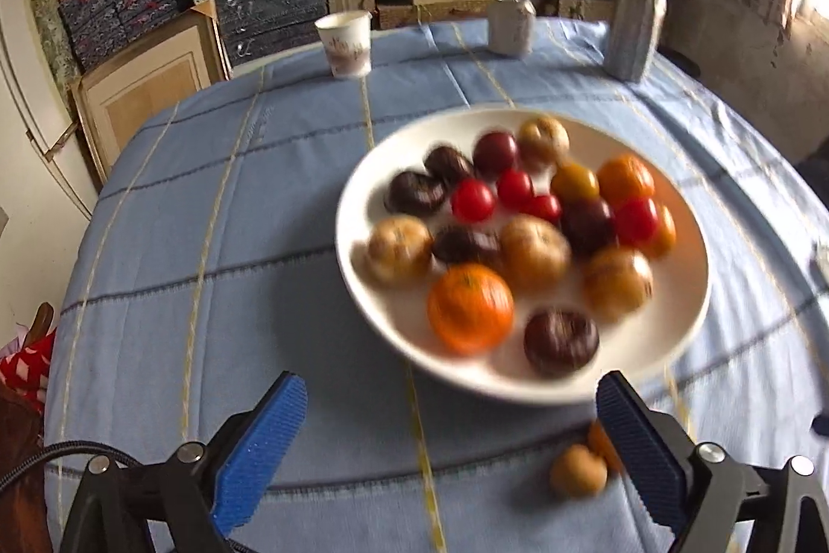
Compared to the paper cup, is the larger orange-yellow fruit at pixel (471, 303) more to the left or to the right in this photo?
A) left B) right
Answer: B) right
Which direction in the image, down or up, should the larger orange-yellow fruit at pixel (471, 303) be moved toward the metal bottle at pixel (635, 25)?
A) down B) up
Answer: B) up
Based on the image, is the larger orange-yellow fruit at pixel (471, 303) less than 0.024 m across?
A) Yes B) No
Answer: B) No
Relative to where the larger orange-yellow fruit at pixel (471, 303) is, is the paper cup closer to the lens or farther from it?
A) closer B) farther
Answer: B) farther
